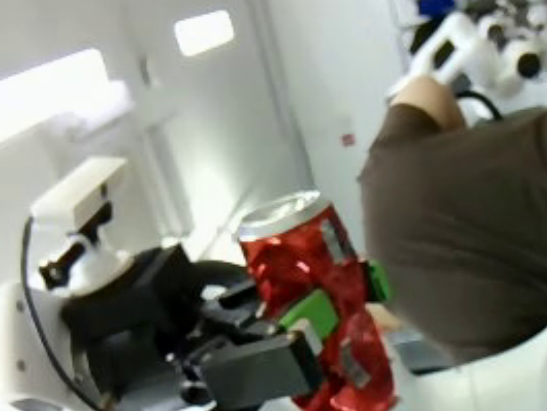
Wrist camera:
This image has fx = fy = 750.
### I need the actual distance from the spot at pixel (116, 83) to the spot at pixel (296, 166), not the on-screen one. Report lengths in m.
approx. 2.890 m

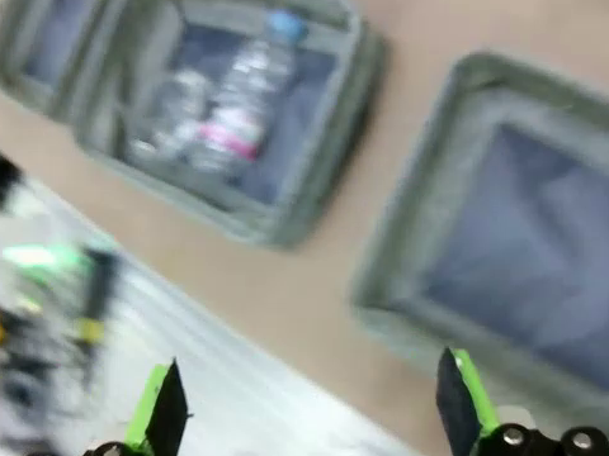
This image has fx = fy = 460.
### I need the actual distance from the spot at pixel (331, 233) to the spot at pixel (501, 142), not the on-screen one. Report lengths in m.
approx. 0.174 m

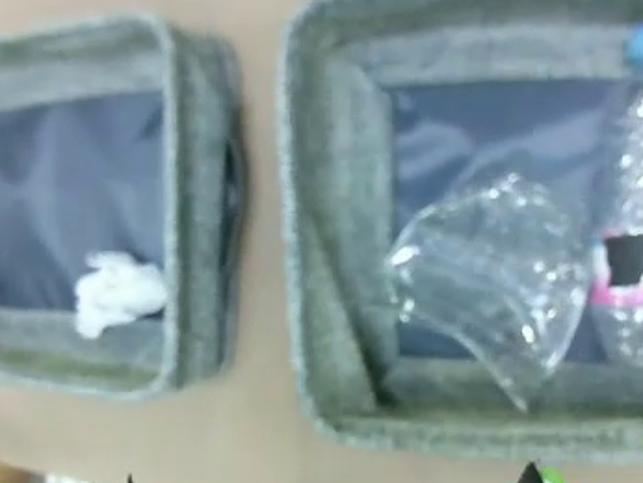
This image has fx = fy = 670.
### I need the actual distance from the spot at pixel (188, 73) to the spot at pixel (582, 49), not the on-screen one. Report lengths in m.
approx. 0.214 m

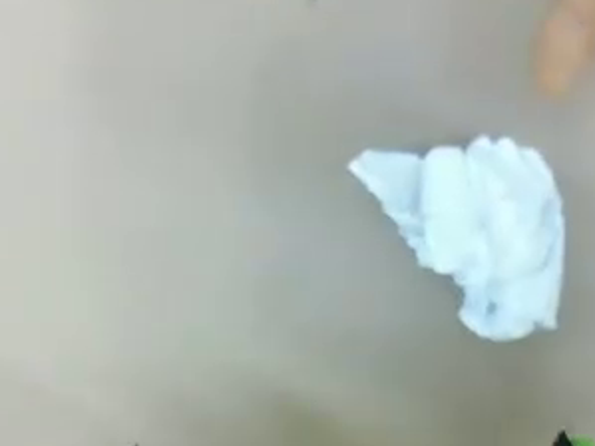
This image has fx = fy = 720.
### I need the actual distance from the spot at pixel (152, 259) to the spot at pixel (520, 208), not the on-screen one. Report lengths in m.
approx. 0.119 m

